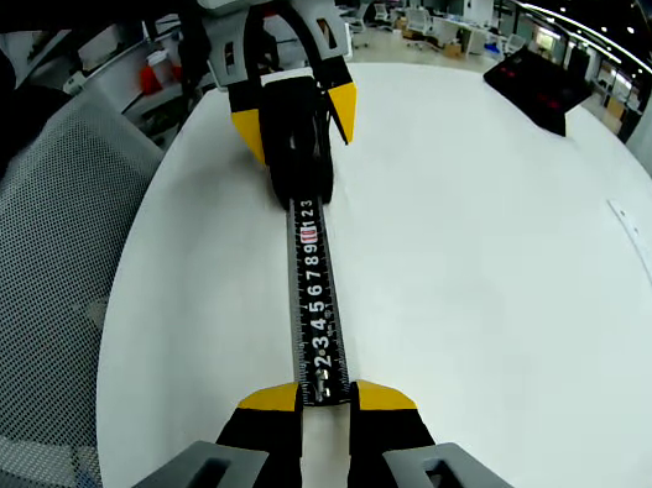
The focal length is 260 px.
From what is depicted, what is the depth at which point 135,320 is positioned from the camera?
14.9 centimetres

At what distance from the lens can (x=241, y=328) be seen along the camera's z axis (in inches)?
5.71

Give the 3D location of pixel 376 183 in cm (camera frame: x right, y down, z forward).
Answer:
(4.2, -5.0, 20.9)

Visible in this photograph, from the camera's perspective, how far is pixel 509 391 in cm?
10.7

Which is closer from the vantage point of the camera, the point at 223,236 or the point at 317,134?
the point at 317,134

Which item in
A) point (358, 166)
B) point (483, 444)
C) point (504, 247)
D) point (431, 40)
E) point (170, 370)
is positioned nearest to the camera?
point (483, 444)

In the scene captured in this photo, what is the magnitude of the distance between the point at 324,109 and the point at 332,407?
187 millimetres

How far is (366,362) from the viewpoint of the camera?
129 millimetres

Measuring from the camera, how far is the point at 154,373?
0.415 feet

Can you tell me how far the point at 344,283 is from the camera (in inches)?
6.23

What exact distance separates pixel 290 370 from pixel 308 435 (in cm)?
3.8

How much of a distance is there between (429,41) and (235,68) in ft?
14.310

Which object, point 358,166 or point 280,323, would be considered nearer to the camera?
point 280,323

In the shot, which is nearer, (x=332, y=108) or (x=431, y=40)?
(x=332, y=108)

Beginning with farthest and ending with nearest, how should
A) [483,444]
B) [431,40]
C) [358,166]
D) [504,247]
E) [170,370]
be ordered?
[431,40]
[358,166]
[504,247]
[170,370]
[483,444]

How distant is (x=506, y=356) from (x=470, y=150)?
211mm

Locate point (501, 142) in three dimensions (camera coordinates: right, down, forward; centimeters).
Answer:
(21.4, -12.6, 25.1)

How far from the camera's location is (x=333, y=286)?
147 mm

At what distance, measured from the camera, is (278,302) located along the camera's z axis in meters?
0.154

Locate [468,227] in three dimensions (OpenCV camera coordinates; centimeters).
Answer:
(10.7, -1.3, 17.7)

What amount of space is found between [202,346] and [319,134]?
0.513 feet

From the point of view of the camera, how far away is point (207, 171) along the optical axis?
0.804 feet

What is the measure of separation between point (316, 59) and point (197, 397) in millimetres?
234
